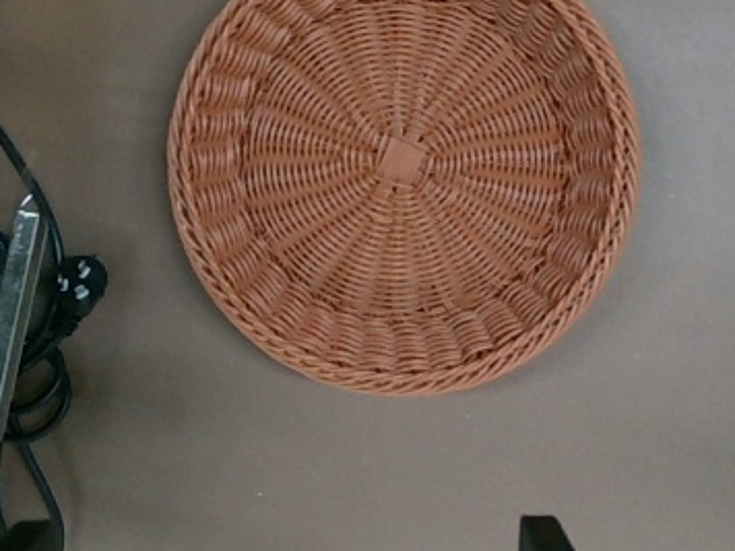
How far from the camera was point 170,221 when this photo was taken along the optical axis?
0.557m

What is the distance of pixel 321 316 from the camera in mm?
540

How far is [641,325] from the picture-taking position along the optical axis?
0.552m

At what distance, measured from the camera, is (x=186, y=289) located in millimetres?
564

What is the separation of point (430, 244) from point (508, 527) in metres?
0.211

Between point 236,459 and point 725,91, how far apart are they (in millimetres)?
424

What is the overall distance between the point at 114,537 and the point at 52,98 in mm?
313

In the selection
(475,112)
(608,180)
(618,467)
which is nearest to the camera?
(608,180)

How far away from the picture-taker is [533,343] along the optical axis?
19.88 inches

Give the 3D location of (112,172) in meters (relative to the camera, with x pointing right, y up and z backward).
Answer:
(-0.175, 0.072, -0.554)

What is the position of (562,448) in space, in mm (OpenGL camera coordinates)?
(137, -121, -568)

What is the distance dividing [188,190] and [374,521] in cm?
26.7

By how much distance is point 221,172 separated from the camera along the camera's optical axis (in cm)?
52.5

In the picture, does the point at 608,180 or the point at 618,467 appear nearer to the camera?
the point at 608,180

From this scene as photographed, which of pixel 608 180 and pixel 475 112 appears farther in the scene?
pixel 475 112

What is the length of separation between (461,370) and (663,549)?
213 mm

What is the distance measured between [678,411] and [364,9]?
0.351 m

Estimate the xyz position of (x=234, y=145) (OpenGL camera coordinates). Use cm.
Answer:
(-8.8, 8.7, -52.9)

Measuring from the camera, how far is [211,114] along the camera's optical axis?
512 millimetres

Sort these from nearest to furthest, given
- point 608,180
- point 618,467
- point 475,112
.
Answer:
point 608,180 < point 475,112 < point 618,467

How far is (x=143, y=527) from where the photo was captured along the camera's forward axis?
0.592 meters

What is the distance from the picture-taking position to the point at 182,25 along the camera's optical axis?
0.537 m

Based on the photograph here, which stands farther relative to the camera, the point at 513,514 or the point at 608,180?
the point at 513,514
